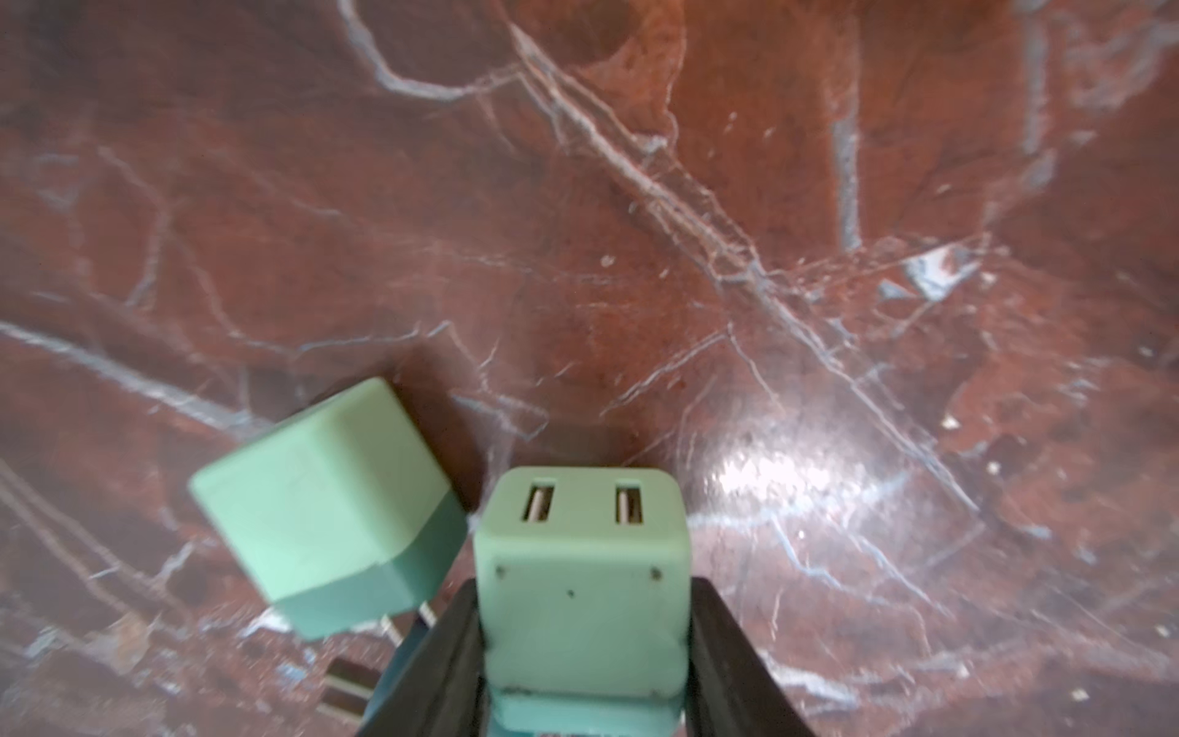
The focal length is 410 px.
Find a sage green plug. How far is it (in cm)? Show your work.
Position in the image: (333, 510)
Edges: (280, 423), (399, 612)
Apparent size = √((399 - 280)² + (612 - 423)²) = 223 px
Physical size ≈ 4.6 cm
Depth = focal length × physical size / apparent size = 410 × 4.6 / 223 = 8.5 cm
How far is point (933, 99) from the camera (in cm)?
7.3
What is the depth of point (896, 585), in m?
0.107
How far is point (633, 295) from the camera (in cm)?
8.9
